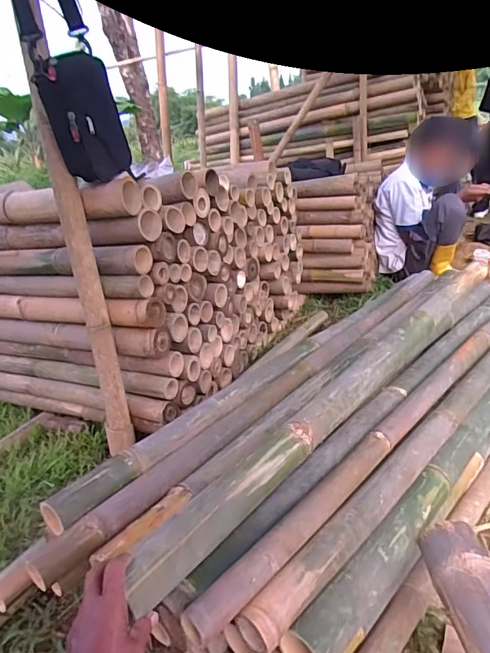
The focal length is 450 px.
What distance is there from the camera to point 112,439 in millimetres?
1337

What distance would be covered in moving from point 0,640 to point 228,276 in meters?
1.13

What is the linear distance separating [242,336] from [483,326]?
0.82 m

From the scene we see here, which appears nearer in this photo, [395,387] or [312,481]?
[312,481]

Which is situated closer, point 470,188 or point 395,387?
point 395,387

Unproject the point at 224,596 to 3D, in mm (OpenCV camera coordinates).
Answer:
(-26, 340, 571)

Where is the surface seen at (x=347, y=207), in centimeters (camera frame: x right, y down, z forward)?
(49.1, -57.3, 218.3)

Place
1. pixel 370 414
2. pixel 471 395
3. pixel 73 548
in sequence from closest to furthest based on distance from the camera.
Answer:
pixel 73 548 < pixel 370 414 < pixel 471 395

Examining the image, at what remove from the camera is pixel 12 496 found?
4.108 ft

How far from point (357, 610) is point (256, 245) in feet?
4.69

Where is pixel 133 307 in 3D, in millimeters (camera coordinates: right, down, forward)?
(-302, -50, 1224)

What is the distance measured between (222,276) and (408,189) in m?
1.42

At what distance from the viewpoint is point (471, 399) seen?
1.09 m

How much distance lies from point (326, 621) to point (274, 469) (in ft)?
0.70

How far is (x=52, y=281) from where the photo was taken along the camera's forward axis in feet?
4.63

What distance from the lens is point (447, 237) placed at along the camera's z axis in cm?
231.7

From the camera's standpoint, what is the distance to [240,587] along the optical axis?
583mm

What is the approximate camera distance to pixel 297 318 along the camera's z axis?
2317 millimetres

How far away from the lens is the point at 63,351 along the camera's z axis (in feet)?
4.83

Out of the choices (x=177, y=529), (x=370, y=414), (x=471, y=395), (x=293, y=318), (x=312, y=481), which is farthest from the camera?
(x=293, y=318)

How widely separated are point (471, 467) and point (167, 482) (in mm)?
708

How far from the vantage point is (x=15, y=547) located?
108.4 cm

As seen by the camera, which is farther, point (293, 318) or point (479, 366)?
point (293, 318)
